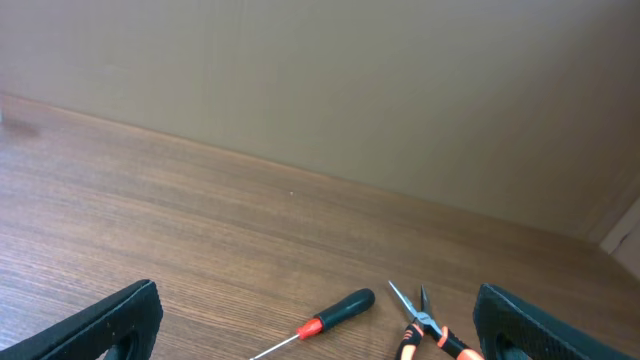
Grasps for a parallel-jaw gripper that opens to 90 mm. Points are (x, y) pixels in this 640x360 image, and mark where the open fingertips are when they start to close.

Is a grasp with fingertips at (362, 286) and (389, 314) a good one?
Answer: No

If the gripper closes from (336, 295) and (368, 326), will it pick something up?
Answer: Yes

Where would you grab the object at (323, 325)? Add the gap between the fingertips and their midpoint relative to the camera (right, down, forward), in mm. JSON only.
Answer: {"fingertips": [[323, 304], [347, 334]], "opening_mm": 40, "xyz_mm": [18, 140, 323]}

